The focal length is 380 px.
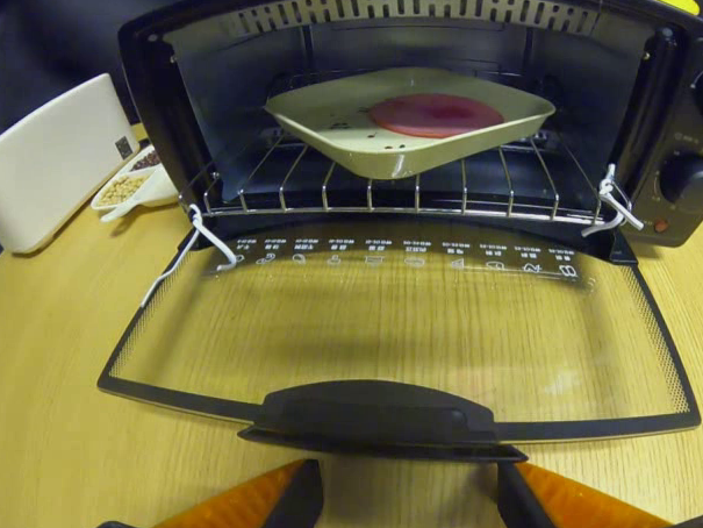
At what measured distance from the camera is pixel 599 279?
0.208 meters

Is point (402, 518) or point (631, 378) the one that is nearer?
point (402, 518)

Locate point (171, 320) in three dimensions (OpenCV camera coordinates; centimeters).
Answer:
(-11.4, 3.6, 21.8)

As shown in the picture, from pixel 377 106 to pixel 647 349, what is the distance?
239 millimetres

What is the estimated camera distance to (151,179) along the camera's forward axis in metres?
0.326

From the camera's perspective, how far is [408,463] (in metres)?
0.145

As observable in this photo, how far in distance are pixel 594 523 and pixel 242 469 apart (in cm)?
15.3

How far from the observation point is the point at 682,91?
0.359 feet

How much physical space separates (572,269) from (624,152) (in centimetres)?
9.5

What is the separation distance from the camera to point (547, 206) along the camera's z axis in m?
0.183

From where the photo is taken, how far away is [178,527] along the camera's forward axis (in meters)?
0.078

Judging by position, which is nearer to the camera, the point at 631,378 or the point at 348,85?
the point at 631,378

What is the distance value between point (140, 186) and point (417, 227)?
27.2 centimetres

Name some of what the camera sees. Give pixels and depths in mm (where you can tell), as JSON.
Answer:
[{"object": "dark door handle", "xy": [375, 420], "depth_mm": 118}, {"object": "white box", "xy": [45, 163]}, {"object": "pale square plate", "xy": [343, 111], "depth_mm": 225}, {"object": "wooden table", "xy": [36, 429]}, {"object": "wire rack", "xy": [396, 187]}]

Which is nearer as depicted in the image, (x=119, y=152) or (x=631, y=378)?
(x=631, y=378)

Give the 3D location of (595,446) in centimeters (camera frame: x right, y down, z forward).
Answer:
(11.6, 9.8, 13.5)

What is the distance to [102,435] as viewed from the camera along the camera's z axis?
0.562ft

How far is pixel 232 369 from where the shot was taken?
191 mm
